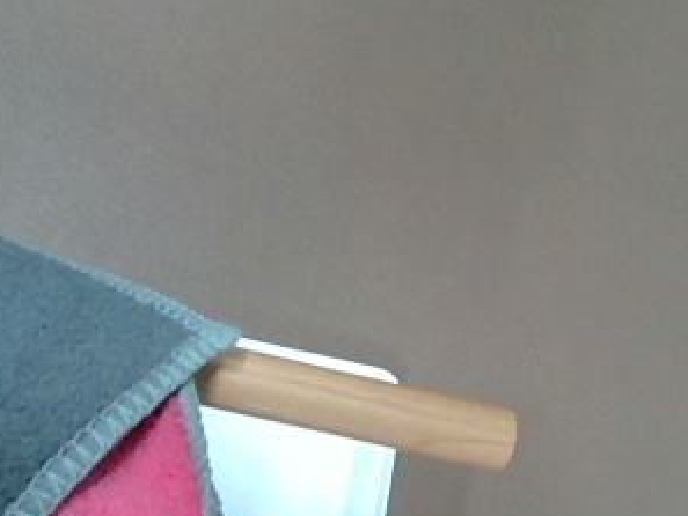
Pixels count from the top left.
For this image, is the camera closer to the surface at column 422, row 126 or not, when compared with the surface at column 469, row 433? Reply YES or NO.
Answer: NO.
I want to know how far the surface at column 350, row 207 is from the camera. Roughly is fine.
Answer: 322mm.
Can you tell how far the surface at column 587, row 484 is from the camera? Roughly is fine.
Answer: 311mm.
